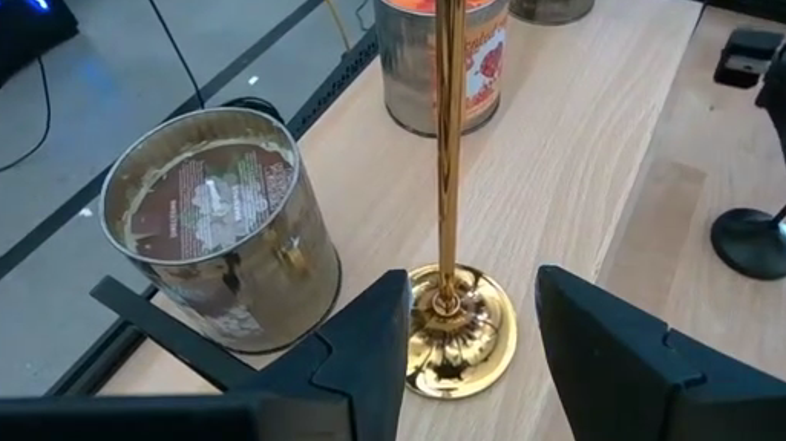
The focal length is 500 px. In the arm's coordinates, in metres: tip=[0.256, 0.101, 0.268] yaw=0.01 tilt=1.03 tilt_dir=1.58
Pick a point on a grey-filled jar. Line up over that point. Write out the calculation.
Grey-filled jar: at (219, 230)
Spot straight below the gripper: (450, 432)
Error right in the image: about -0.091 m
Error up in the image: about 0.059 m
Image right, in the arm's axes = (cos(yaw), sin(yaw)) = (cos(0.01), sin(0.01)) = (1.000, 0.010)
Image up, in the arm's axes = (-sin(yaw), cos(yaw)) = (-0.010, 1.000)
Move = error right * image right + error up * image up = -0.091 * (1.000, 0.010) + 0.059 * (-0.010, 1.000) = (-0.092, 0.058) m
New position = tip + move = (0.256, 0.101) + (-0.092, 0.058) = (0.164, 0.159) m
Distance to move = sqrt((-0.092)^2 + 0.058^2) = 0.109 m
Lined up before moving (within 0.02 m)? 0.109 >= 0.02, so no
